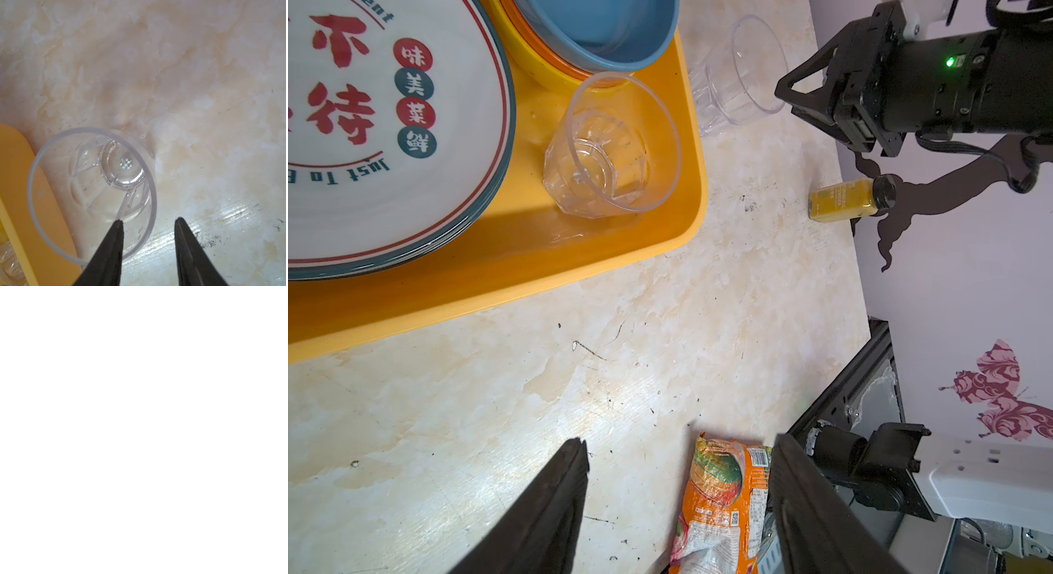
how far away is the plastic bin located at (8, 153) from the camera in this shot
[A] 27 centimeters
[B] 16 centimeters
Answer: B
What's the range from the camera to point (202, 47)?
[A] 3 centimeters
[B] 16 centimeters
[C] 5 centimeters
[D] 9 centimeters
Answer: B
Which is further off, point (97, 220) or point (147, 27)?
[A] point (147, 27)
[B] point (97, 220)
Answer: B
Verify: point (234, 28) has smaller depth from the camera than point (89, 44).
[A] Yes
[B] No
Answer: A
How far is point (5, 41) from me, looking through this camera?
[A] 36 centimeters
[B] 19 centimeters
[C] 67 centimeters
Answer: B
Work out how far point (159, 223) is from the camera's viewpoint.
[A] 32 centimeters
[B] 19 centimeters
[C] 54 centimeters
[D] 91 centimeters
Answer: B
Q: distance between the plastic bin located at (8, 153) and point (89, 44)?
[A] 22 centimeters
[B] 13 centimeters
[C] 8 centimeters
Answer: B
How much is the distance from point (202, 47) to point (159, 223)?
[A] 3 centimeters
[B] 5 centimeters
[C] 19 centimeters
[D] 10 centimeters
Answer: C
